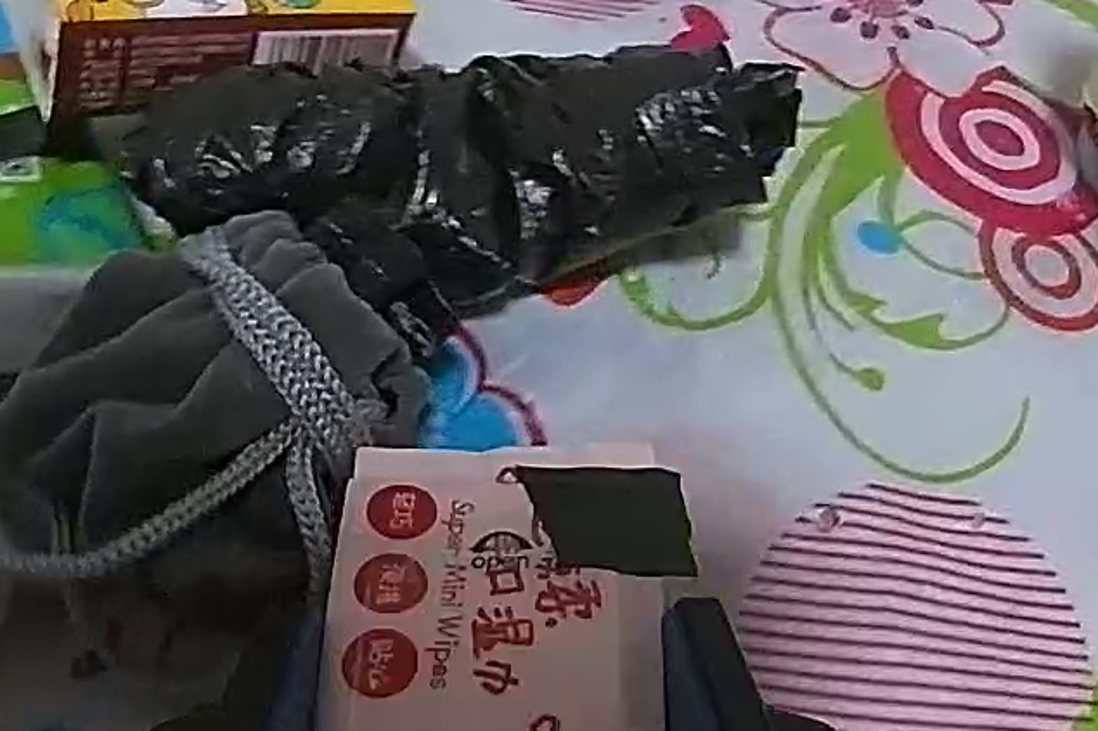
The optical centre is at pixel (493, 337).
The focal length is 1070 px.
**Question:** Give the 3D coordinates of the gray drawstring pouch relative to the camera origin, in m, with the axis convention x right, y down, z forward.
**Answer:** (-0.041, 0.008, 0.130)

